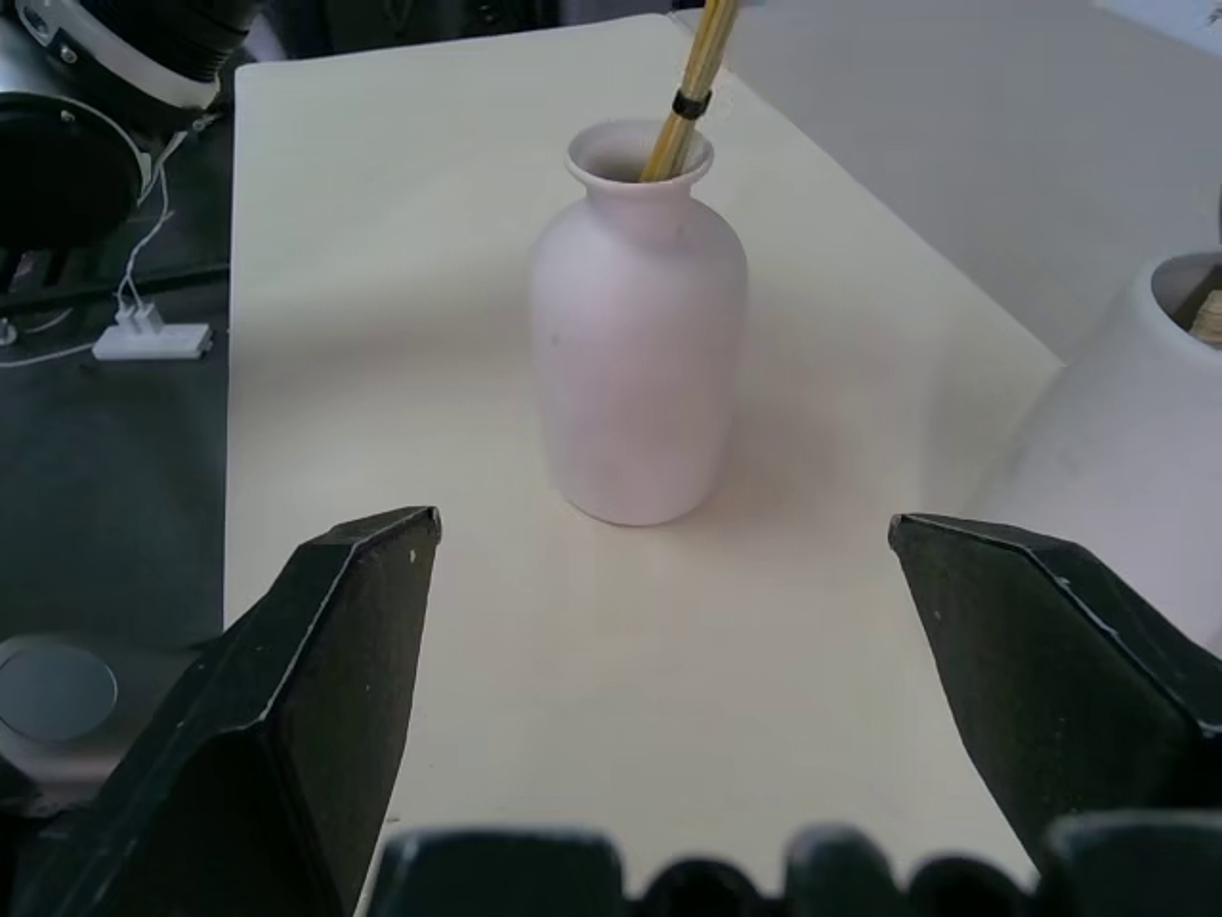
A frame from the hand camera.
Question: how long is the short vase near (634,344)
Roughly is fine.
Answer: 146 mm

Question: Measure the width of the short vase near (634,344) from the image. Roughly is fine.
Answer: 71 mm

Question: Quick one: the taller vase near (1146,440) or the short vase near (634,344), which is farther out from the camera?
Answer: the short vase

